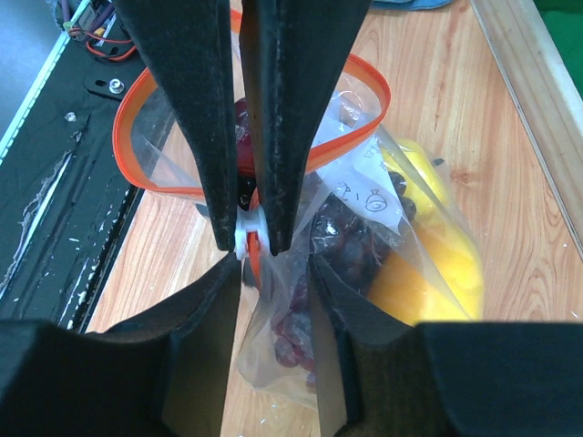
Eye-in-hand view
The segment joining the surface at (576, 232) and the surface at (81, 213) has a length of 455mm.
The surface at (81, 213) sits 312mm from the camera.
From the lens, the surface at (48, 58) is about 348mm away.
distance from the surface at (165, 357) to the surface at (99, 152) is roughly 322mm
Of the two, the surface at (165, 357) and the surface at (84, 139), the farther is the surface at (84, 139).
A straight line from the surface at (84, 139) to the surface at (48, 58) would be 100mm long.
